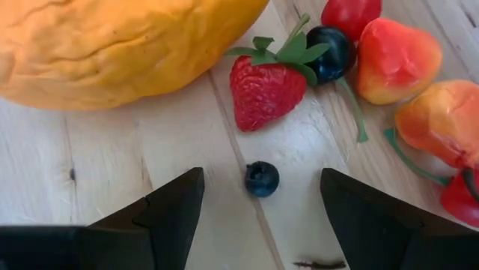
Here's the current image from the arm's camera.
**Question:** Up or down, going by the wrist camera, to point the end effector at the red toy strawberry?
**Answer:** Up.

**Question:** In this image, how far are the gripper's fingertips from the small dark blue ball at 262,177?
**Answer:** That's about 0.3 in.

